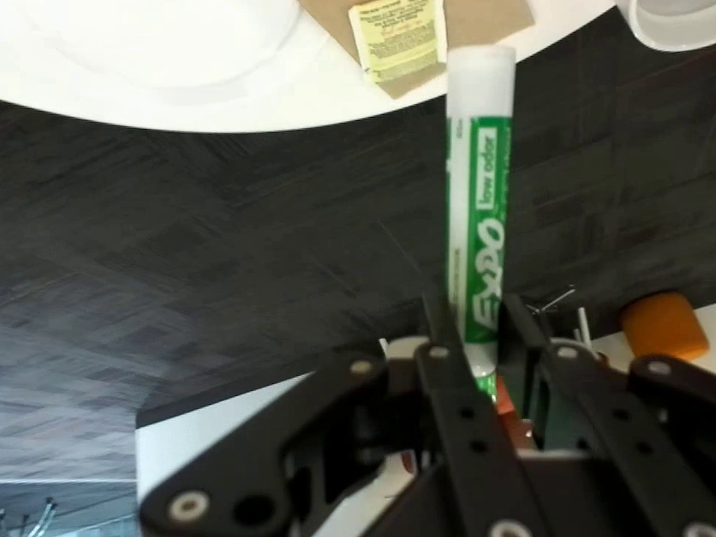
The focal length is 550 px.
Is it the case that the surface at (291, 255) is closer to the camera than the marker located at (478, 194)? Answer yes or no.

no

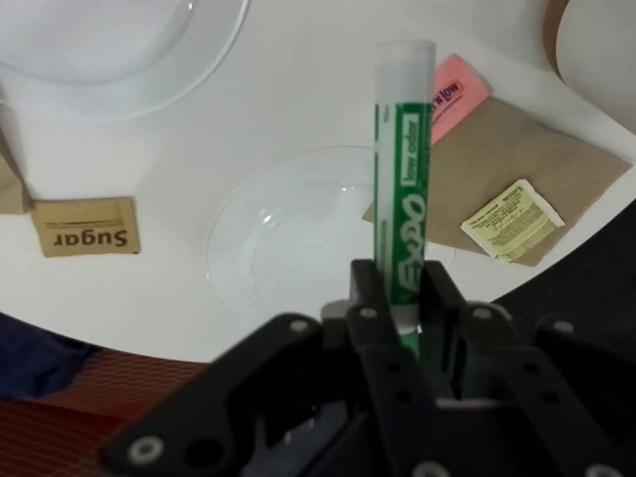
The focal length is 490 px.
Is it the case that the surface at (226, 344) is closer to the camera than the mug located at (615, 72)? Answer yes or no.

no

